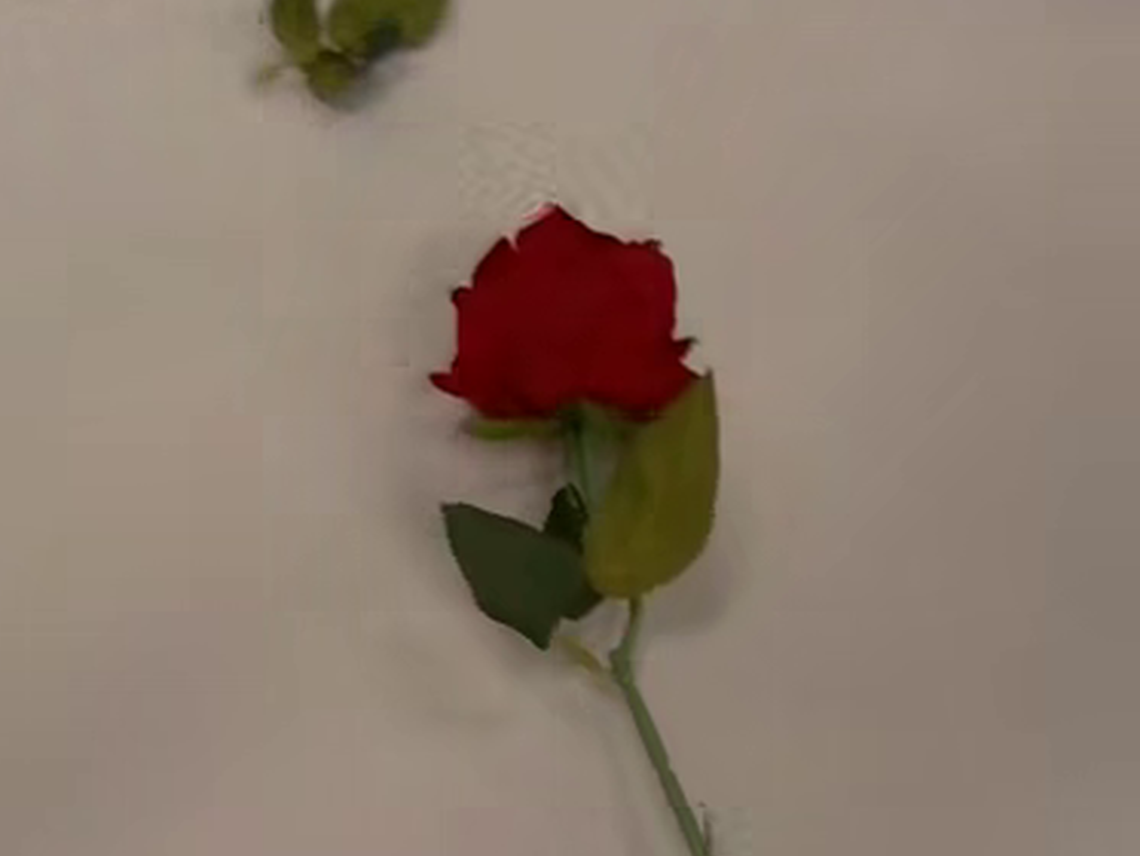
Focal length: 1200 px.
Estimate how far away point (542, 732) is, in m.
0.374
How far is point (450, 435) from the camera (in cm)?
41.6
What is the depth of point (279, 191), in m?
0.450
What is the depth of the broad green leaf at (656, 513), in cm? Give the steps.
Real size ~ 7.2 cm
Edge pixels: (618, 597), (714, 390)
Size in the image = sqrt((714 - 618)**2 + (597 - 390)**2) = 228 px
Depth = focal length * real size / size in the image = 1200 * 7.2 / 228 = 37.9 cm
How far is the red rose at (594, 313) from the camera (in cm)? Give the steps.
Real size ~ 6.9 cm
Edge pixels: (456, 313), (673, 313)
Size in the image = 673 - 456 = 217 px
Depth = focal length * real size / size in the image = 1200 * 6.9 / 217 = 38.2 cm
